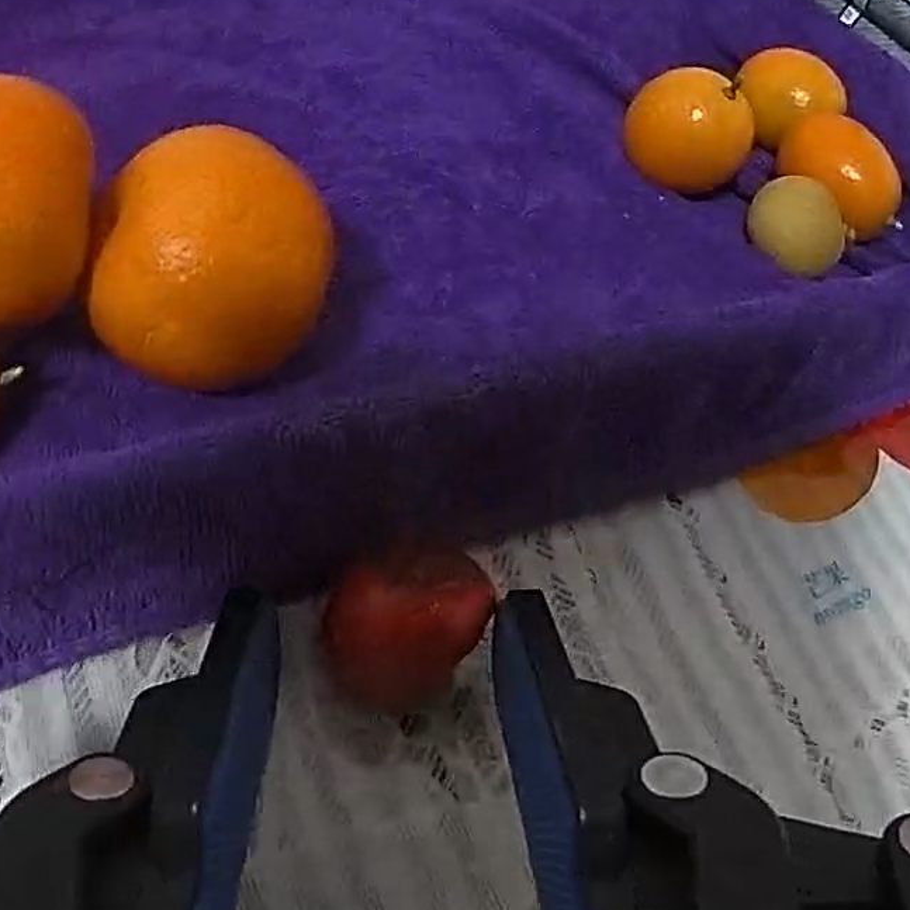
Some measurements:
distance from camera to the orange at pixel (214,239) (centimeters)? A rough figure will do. About 13 centimeters.
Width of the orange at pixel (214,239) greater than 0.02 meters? yes
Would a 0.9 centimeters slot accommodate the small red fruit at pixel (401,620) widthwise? no
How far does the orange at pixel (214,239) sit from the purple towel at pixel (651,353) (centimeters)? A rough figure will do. Straight line: 7 centimeters.
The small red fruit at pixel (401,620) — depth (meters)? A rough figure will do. I'd estimate 0.11 meters.
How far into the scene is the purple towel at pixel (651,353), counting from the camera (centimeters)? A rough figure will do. Looks like 13 centimeters.
